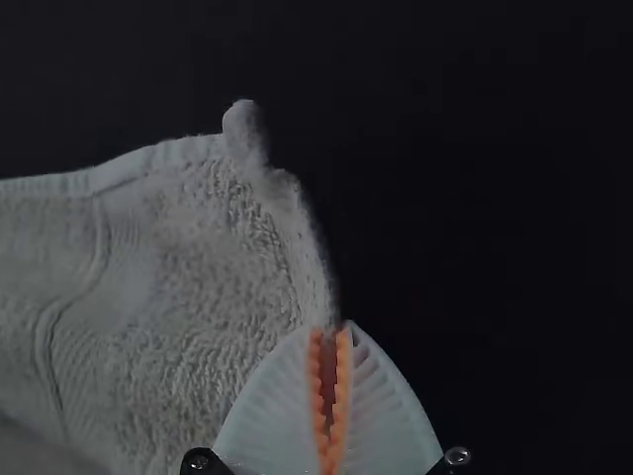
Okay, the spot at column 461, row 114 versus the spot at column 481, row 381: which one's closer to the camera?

The spot at column 481, row 381.

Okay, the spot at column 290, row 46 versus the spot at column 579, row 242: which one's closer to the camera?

The spot at column 579, row 242.

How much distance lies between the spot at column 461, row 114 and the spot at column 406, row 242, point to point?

5.5 centimetres.

